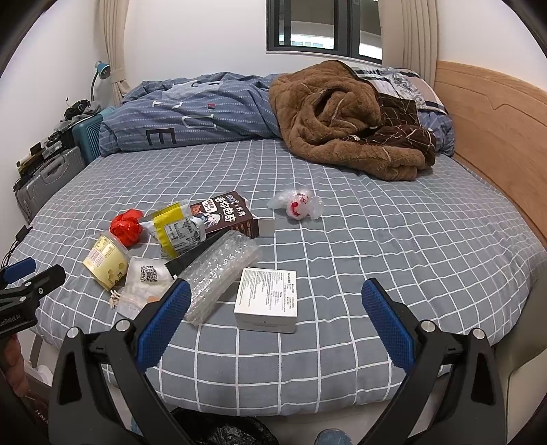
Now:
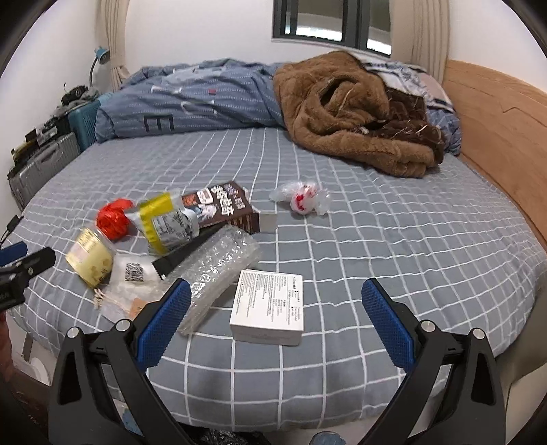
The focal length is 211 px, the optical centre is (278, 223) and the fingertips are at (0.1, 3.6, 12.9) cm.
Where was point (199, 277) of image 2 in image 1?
[207, 274]
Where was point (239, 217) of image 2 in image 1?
[240, 223]
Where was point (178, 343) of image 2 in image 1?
[189, 333]
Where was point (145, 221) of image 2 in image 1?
[158, 229]
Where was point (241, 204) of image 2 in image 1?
[242, 212]
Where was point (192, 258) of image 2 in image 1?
[201, 259]
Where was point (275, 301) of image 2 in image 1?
[273, 293]
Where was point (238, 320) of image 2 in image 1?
[241, 309]
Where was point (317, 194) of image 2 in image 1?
[311, 201]
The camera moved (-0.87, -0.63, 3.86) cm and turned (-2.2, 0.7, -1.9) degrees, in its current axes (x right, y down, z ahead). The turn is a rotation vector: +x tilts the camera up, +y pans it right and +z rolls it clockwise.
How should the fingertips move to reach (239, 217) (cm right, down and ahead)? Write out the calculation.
In image 1: (240, 223)
Lens distortion: small
With the camera's turn undone = (240, 223) rotated by (2.2, -0.7, 1.9) degrees = (237, 214)
Parallax in y = 214 - 217 = -3 px, too small to triangulate
Depth by eye ≈ 29.8 cm
Right of the camera ≈ -5.7 cm
Down from the camera ≈ -0.8 cm
From the fingertips = (right, down, depth) - fingertips = (-5.7, -0.8, 29.8) - (0.1, 3.6, 12.9) = (-5.8, -4.4, 16.9) cm
Between the fingers? no
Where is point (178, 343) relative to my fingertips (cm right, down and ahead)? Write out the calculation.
In image 1: (189, 333)
Lens distortion: too large to triangulate
Depth by eye ≈ 18.4 cm
Right of the camera ≈ -10.9 cm
Down from the camera ≈ 13.1 cm
From the fingertips = (right, down, depth) - fingertips = (-10.9, 13.1, 18.4) - (0.1, 3.6, 12.9) = (-11.0, 9.5, 5.5) cm
Between the fingers? no
